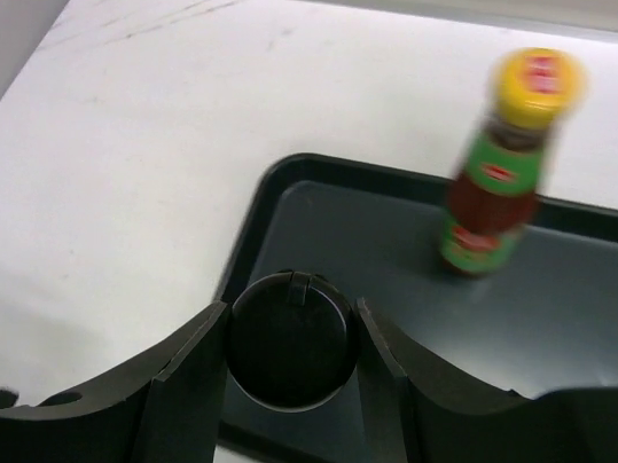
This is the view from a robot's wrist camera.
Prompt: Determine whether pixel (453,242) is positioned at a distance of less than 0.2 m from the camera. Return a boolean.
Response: false

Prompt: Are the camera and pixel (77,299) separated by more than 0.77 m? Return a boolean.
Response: false

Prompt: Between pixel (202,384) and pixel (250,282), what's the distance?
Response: 0.268 m

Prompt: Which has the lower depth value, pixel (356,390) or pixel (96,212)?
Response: pixel (356,390)

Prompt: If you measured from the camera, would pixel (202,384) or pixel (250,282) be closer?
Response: pixel (202,384)

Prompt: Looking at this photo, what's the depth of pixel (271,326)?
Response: 0.133 m

